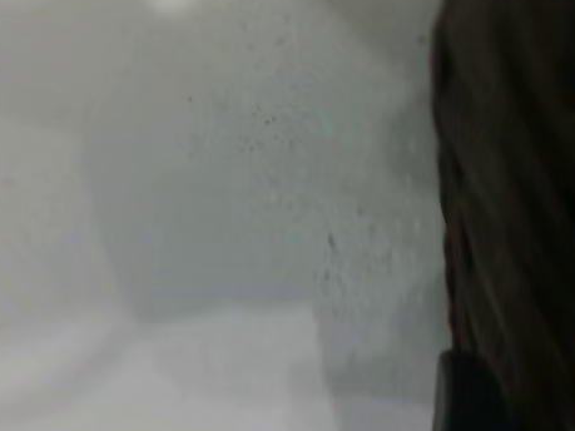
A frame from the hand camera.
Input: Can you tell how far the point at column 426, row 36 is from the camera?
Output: 18.5cm
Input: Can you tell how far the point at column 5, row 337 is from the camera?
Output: 18.6cm
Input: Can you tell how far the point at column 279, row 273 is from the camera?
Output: 19.7cm
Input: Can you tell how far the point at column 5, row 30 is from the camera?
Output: 16.5cm
